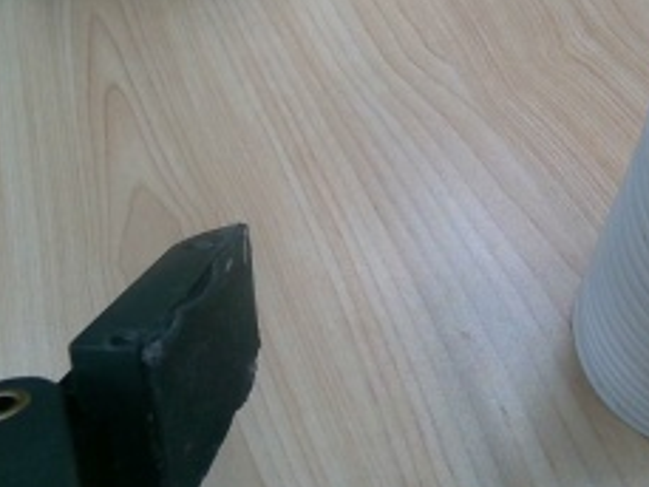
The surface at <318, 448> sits 0.176 m from the camera.
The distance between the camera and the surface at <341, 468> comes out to 0.172 m.
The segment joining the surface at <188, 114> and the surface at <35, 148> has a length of 0.059 m.
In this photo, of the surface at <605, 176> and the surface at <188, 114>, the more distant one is the surface at <188, 114>.
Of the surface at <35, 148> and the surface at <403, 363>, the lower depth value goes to the surface at <403, 363>.
